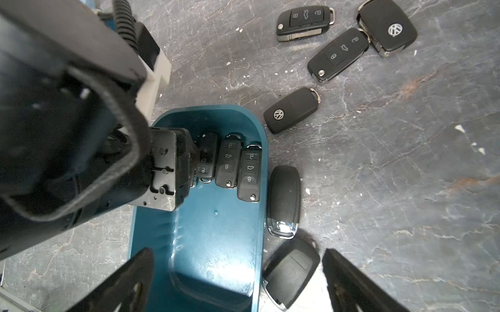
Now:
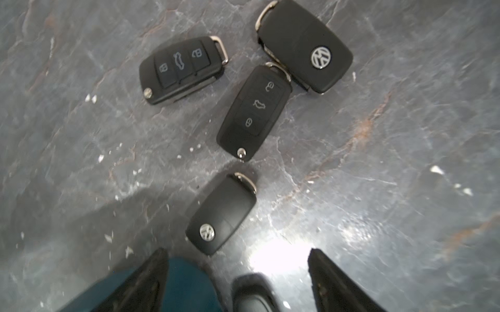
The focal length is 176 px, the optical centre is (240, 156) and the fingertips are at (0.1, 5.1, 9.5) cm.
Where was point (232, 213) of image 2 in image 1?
[300, 107]
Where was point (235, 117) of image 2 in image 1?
[325, 51]
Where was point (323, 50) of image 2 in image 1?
[398, 25]
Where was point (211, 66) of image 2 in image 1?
[323, 22]
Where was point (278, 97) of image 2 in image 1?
[358, 47]
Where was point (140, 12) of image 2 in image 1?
out of view
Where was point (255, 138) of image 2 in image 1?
[333, 66]
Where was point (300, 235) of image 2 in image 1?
[337, 145]
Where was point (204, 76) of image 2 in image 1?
[316, 26]
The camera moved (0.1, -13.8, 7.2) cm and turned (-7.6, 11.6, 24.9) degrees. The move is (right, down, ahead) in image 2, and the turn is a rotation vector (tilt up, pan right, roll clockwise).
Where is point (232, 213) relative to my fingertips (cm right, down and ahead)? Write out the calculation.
Same point in image 1: (300, 107)
Lens distortion: small
Without the rotation = (300, 107) rotated by (7.6, -11.6, -24.9) degrees = (234, 70)
Shift in y = 70 - 213 = -143 px
Pixels from centre = 70 - 156 = -86 px
Depth = (focal length * move down - pixels from centre * move ahead) / shift = (176 * (-13.8) - (-86) * 7.2) / (-143) = (-2428.8 - (-619.2)) / (-143) = -1809.6 / (-143) = 12.7 cm
Right of the camera: about -0.6 cm
Down from the camera: about 3.9 cm
From the fingertips = (right, down, depth) - fingertips = (-0.6, 3.9, 12.7) - (0.1, 5.1, 9.5) = (-0.7, -1.2, 3.2) cm
Between the fingers? no
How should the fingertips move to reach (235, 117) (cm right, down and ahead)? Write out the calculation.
Same point in image 1: (325, 51)
Lens distortion: small
Without the rotation = (325, 51) rotated by (7.6, -11.6, -24.9) degrees = (234, 3)
Shift in y = 3 - 117 = -114 px
Pixels from centre = 3 - 156 = -153 px
Depth = (focal length * move down - pixels from centre * move ahead) / shift = (176 * (-13.8) - (-153) * 7.2) / (-114) = (-2428.8 - (-1101.6)) / (-114) = -1327.2 / (-114) = 11.6 cm
Right of the camera: about -0.4 cm
Down from the camera: about -2.4 cm
From the fingertips = (right, down, depth) - fingertips = (-0.4, -2.4, 11.6) - (0.1, 5.1, 9.5) = (-0.5, -7.5, 2.1) cm
Between the fingers? no
